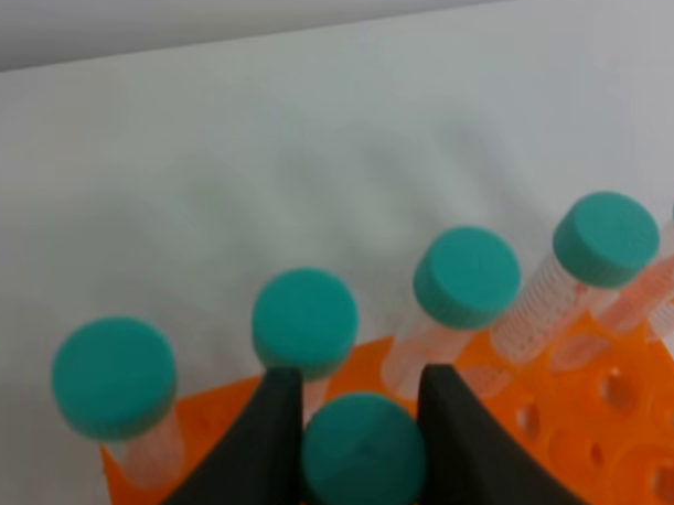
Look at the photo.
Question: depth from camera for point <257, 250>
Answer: The depth is 21.5 centimetres.

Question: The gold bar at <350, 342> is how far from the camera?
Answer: This image doesn't seem to have a gold bar in it.

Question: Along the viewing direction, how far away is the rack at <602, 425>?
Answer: Close to 16.4 centimetres.

